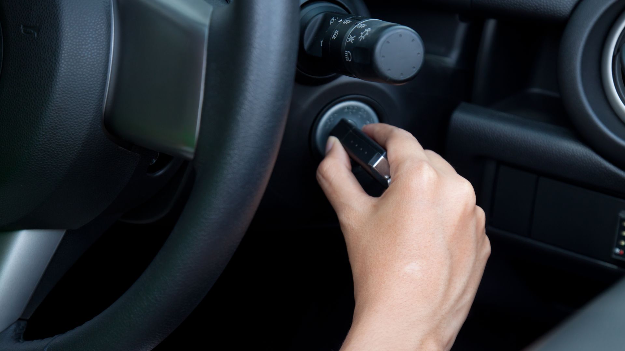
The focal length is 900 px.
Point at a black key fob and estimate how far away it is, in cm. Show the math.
Pixel: (364, 150)
Endpoints: (338, 123), (390, 183)
Apparent size = sqrt((390 - 338)**2 + (183 - 123)**2) = 79 px
Real size ~ 4.6 cm
Distance from the camera = focal length * real size / apparent size = 900 * 4.6 / 79 = 52.4 cm
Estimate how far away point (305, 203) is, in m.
0.629
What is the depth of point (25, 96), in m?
0.483
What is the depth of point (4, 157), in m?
0.494
